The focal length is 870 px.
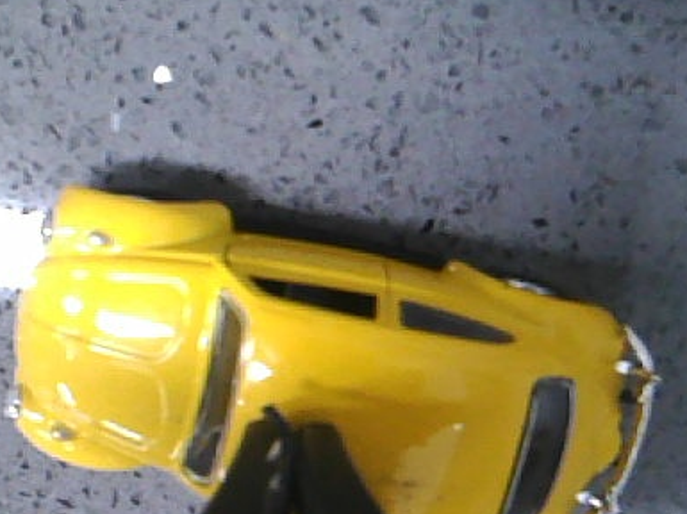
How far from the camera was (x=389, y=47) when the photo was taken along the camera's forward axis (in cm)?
15.6

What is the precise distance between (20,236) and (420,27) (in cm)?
8.2

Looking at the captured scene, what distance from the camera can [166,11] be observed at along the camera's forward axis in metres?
0.154

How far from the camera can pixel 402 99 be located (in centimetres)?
15.8

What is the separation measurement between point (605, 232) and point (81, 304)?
0.094 meters

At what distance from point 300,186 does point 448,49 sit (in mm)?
36

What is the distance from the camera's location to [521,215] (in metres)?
0.162

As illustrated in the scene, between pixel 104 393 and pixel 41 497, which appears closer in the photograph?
pixel 104 393

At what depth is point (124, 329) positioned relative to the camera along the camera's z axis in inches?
5.22

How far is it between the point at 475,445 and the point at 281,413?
1.19 inches

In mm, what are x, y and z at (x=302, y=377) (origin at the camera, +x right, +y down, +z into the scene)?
(-6, 17, 126)

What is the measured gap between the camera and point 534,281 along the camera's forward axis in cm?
16.4

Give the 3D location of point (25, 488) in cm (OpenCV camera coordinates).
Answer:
(-6.2, 4.5, 16.9)

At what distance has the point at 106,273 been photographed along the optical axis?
0.133 metres

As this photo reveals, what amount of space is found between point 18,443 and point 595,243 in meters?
0.116

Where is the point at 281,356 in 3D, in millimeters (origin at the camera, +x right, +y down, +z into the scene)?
(-9, 14, 127)

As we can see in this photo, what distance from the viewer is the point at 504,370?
0.439ft

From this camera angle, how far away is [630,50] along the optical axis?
15.8 cm

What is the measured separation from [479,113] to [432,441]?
6.1cm

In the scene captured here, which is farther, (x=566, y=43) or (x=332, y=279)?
(x=566, y=43)

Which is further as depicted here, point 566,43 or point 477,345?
point 566,43
